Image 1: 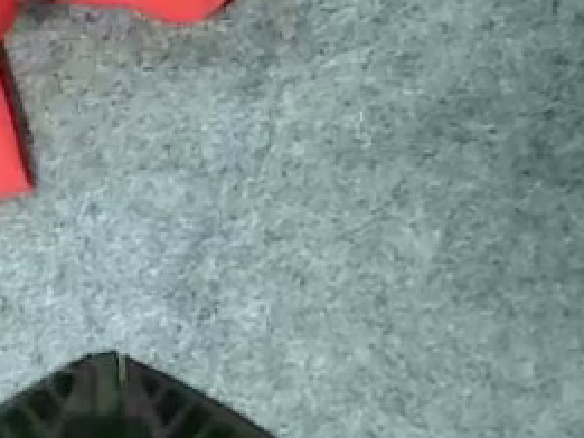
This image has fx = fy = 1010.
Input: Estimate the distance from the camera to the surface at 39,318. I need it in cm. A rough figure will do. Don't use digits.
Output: Twenty-five centimetres.
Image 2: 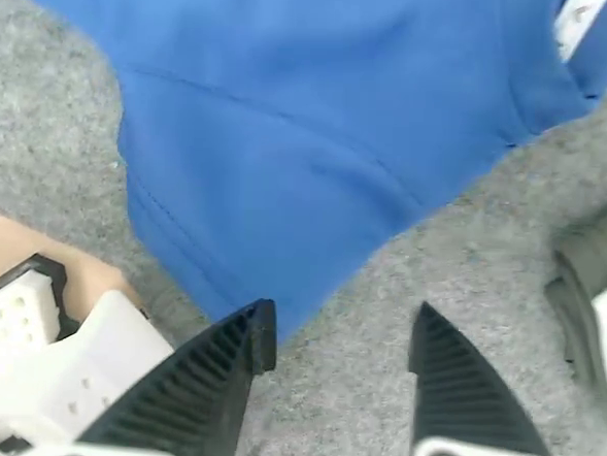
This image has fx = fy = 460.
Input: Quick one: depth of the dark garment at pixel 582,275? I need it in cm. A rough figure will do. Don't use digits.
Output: Twenty-one centimetres.
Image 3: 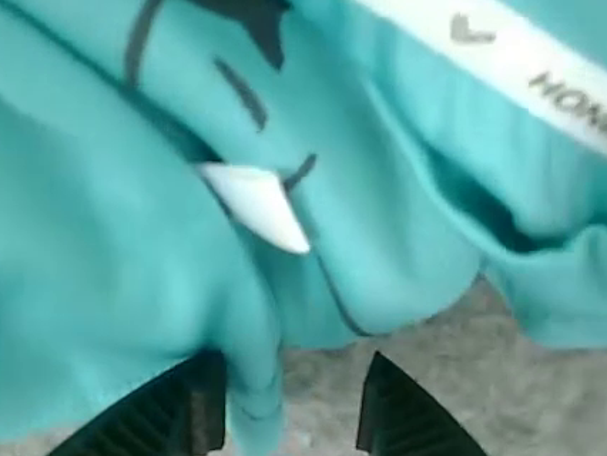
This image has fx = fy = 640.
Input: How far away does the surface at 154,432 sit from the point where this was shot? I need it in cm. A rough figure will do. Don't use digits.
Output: Ten centimetres.
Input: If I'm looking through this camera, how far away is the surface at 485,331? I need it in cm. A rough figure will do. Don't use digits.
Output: Thirteen centimetres.
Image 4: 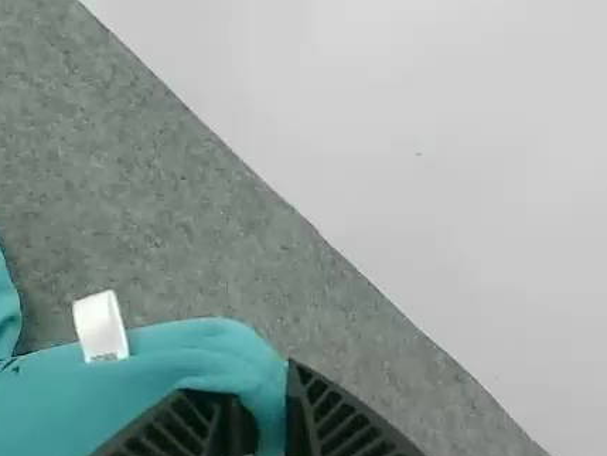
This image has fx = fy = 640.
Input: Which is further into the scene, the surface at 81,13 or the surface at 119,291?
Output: The surface at 81,13.
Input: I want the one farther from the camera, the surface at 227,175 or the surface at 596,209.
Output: The surface at 227,175.
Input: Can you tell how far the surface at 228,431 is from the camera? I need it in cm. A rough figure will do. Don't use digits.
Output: Twelve centimetres.
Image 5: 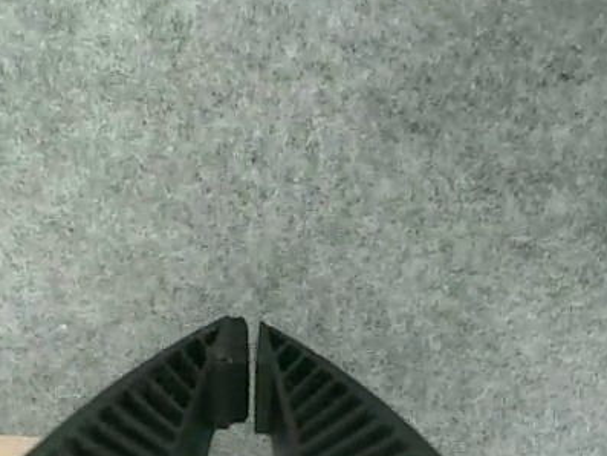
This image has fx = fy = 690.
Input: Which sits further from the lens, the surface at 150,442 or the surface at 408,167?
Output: The surface at 408,167.
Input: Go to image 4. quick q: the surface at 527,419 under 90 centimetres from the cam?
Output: Yes.
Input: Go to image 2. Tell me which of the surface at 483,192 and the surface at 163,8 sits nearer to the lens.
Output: The surface at 163,8.
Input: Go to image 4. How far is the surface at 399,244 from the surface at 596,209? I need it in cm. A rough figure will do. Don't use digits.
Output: Sixteen centimetres.
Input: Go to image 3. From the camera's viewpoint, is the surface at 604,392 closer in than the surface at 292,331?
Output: No.
